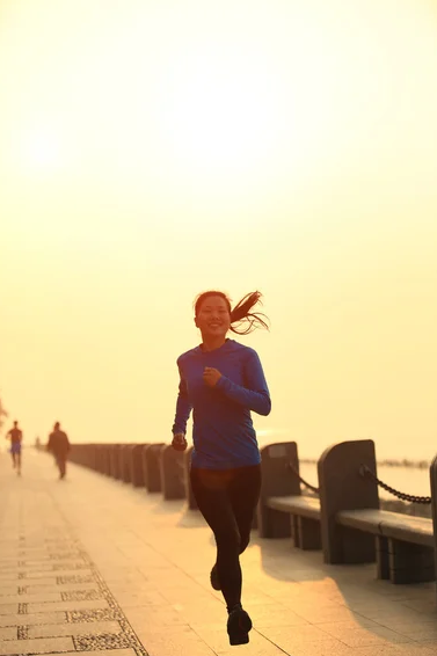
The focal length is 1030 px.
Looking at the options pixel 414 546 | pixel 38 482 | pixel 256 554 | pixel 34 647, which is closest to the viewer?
pixel 34 647

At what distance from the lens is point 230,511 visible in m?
5.55

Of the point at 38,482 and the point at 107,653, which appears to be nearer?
the point at 107,653

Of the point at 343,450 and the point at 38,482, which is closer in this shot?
the point at 343,450

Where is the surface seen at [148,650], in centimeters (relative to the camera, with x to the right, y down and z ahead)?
(-44, 203, 644)

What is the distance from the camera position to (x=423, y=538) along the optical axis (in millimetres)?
7839

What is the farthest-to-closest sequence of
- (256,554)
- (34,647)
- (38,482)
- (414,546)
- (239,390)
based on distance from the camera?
(38,482), (256,554), (414,546), (34,647), (239,390)

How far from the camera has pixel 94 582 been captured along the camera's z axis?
31.7ft

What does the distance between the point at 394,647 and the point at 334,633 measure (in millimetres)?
607

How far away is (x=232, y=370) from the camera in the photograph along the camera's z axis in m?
5.59

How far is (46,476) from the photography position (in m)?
37.2

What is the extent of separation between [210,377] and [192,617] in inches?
117

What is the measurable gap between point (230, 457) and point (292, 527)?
665cm

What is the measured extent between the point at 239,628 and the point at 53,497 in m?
19.4

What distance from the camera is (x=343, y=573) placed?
960cm

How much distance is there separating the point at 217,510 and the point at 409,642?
179cm

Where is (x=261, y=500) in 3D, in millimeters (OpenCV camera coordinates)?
(546, 2192, 13059)

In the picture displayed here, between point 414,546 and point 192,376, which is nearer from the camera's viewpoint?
point 192,376

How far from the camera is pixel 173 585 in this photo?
933 centimetres

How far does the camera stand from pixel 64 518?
17.5 meters

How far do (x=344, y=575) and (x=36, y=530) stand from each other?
7.03 meters

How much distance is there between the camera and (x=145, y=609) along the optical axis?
8.08m

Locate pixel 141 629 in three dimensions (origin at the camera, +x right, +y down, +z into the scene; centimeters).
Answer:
(-54, 211, 718)
